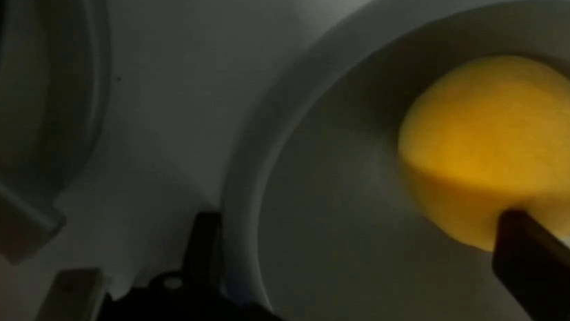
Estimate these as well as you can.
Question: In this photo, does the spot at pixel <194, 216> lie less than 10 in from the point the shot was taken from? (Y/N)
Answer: Y

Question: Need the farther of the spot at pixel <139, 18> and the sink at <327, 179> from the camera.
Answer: the sink at <327, 179>

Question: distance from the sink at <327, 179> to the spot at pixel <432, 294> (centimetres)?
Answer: 5.8 cm

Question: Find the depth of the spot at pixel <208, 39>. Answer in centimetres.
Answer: 13.5 cm

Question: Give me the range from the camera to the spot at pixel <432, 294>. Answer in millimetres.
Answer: 173 mm

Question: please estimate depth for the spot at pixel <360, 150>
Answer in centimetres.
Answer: 15.2 cm

